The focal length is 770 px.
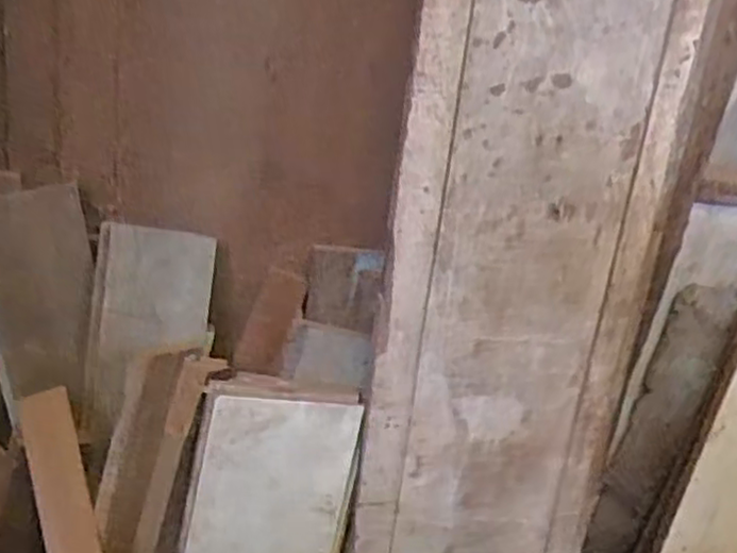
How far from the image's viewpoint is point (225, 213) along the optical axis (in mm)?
1303

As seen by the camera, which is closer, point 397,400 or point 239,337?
point 397,400

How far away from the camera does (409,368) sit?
1.156m

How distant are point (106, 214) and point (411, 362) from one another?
569 mm

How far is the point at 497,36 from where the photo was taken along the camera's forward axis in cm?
98.7

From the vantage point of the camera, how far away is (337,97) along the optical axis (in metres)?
1.176

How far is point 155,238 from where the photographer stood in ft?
3.864

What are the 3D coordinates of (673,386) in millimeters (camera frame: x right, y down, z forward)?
(528, 191, 1368)

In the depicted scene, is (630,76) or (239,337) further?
(239,337)

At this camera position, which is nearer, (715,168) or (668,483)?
(715,168)

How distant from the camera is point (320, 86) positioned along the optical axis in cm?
114.3

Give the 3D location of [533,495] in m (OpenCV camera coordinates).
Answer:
(0.265, 0.353, 1.262)

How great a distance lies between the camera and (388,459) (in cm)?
120.9

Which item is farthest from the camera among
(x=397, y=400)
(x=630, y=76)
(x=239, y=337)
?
(x=239, y=337)

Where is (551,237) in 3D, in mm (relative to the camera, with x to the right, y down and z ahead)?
(255, -54, 1095)

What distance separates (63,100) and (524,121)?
0.646m

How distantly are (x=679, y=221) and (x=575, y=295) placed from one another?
25.4cm

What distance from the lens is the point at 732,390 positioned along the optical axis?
117.9 cm

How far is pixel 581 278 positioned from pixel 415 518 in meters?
0.470

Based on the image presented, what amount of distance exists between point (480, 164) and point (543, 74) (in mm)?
139

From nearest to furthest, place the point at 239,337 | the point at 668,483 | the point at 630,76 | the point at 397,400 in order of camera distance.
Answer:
the point at 630,76 < the point at 397,400 < the point at 239,337 < the point at 668,483

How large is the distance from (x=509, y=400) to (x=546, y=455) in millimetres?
122

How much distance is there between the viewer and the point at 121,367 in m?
1.173
